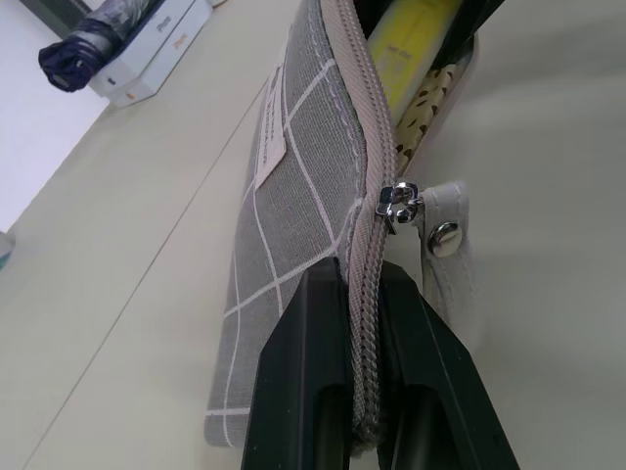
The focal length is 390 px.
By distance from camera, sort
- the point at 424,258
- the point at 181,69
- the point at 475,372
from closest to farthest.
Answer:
the point at 475,372 → the point at 424,258 → the point at 181,69

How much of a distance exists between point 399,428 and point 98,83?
1.898ft

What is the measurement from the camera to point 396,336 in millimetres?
63

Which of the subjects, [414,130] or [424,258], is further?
[414,130]

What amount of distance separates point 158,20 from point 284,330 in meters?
0.576

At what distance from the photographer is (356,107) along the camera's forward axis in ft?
0.285

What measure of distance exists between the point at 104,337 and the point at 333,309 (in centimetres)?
24.1

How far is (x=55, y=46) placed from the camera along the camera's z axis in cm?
44.6

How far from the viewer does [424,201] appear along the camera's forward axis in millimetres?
74

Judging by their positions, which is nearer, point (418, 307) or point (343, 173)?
point (418, 307)

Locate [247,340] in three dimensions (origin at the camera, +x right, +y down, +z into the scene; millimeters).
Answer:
(-24, 39, 145)

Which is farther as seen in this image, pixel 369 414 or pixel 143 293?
pixel 143 293

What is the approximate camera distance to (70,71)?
1.499 feet

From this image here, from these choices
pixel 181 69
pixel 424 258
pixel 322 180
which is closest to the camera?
pixel 424 258

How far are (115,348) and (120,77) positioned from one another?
1.265 feet

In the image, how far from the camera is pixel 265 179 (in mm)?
144

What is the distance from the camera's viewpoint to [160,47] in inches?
19.99

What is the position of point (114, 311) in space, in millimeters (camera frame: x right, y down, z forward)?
(-136, 51, 265)

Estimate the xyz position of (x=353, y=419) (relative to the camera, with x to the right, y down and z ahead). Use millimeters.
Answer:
(7, 30, 63)

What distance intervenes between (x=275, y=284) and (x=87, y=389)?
178mm

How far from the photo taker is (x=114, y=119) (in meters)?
0.534

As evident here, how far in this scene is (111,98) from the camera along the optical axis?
52.4cm
